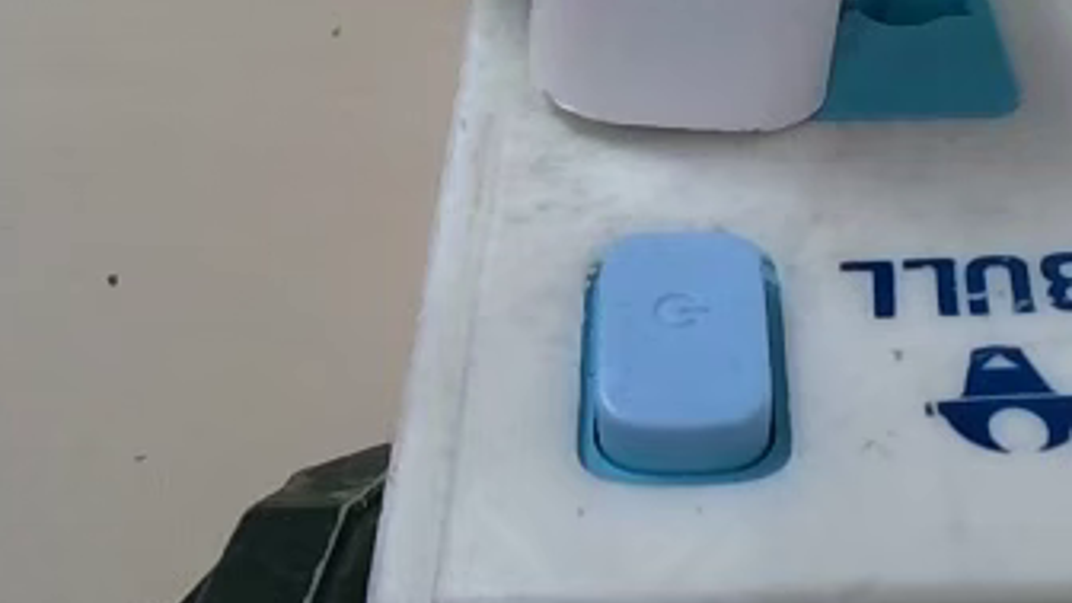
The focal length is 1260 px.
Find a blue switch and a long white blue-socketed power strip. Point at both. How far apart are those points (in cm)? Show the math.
Blue switch: pixel (681, 327), depth ≈ 7.7 cm
Long white blue-socketed power strip: pixel (850, 476), depth ≈ 7.4 cm
Offset across the image ≈ 1.3 cm
Depth offset = 7.7 − 7.4 = 0.3 cm
Total distance = √(offset across the image² + depth offset²) = √(1.3² + 0.3²) = 1.3 cm
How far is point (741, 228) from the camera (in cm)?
8.8
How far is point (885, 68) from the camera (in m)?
0.099
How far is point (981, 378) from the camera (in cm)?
7.9
